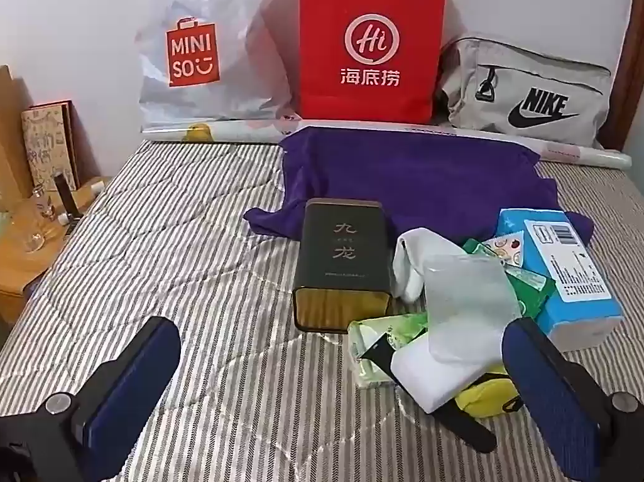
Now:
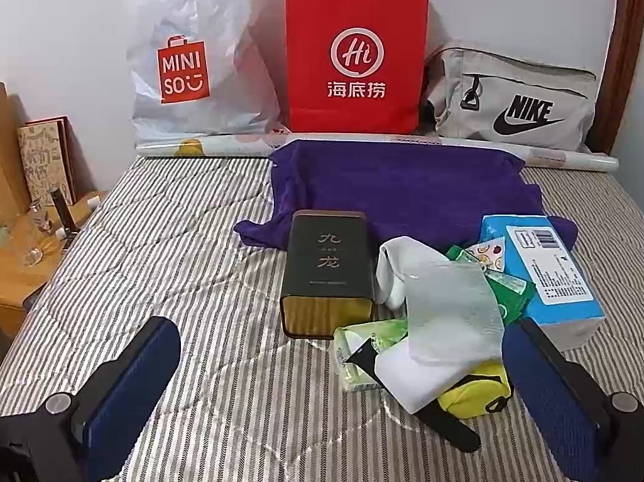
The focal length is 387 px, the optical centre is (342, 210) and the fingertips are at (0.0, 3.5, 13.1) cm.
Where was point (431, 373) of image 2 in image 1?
[450, 371]
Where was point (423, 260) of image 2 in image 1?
[442, 253]
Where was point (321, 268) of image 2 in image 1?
[336, 260]
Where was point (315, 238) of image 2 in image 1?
[330, 227]
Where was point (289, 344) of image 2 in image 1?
[300, 337]
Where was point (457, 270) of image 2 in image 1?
[476, 265]
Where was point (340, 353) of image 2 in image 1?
[354, 348]
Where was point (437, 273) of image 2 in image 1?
[458, 268]
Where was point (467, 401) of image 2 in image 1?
[485, 401]
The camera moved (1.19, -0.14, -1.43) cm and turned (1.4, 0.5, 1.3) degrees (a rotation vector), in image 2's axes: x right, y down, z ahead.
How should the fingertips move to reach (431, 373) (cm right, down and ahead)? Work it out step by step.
In image 1: (450, 371)
Lens distortion: too large to triangulate
Depth: about 26.1 cm
Right of the camera: about 6.6 cm
Down from the camera: about 12.0 cm
From the fingertips = (right, down, depth) - fingertips = (6.6, 12.0, 26.1) - (0.0, 3.5, 13.1) = (6.6, 8.5, 13.0) cm
Between the fingers? no
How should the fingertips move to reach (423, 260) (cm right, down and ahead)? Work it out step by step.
In image 1: (442, 253)
Lens distortion: small
Corrected for the turn = (442, 253) rotated by (-1.4, -0.5, -1.3) degrees = (440, 260)
Parallax in x = 440 - 423 = 17 px
Pixels from centre = 440 - 342 = 98 px
Depth = (focal length * move right - pixels from centre * move ahead) / parallax = (387 * 1.19 - 98 * (-1.43)) / 17 = (460.53 - (-140.14)) / 17 = 600.67 / 17 = 35.3 cm
Right of the camera: about 7.6 cm
Down from the camera: about 4.7 cm
From the fingertips = (right, down, depth) - fingertips = (7.6, 4.7, 35.3) - (0.0, 3.5, 13.1) = (7.6, 1.2, 22.2) cm
Between the fingers? no
